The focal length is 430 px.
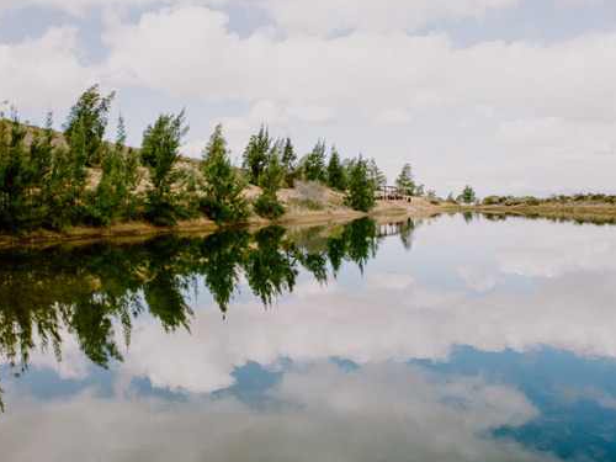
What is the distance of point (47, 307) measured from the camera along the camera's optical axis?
1058 centimetres

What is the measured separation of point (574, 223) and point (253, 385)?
46787 mm

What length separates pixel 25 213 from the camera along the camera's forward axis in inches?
828

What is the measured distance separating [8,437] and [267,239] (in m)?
22.3

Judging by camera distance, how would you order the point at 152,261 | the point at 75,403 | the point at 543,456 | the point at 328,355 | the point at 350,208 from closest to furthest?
the point at 543,456 → the point at 75,403 → the point at 328,355 → the point at 152,261 → the point at 350,208

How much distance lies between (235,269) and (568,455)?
13.2m

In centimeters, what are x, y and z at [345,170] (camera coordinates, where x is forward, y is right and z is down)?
(7569, 666, -1070)

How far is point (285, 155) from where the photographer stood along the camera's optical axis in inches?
2425

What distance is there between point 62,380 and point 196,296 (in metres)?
5.51

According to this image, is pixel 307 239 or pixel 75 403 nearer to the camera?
pixel 75 403

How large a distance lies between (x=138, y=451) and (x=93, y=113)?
134 feet

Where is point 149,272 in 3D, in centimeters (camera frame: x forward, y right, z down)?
(1525, -544, 144)

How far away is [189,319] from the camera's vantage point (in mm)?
10261

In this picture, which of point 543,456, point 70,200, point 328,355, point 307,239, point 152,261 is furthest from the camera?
point 307,239

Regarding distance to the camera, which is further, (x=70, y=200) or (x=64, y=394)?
(x=70, y=200)

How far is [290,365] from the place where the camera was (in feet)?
24.6

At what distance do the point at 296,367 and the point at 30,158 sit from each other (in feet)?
64.8

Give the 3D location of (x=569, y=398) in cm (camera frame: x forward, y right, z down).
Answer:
(607, 380, 244)

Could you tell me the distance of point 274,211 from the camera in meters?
41.3

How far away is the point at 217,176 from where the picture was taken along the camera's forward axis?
33.3 m

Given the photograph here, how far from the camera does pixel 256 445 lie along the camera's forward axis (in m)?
5.03

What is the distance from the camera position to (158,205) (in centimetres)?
2911
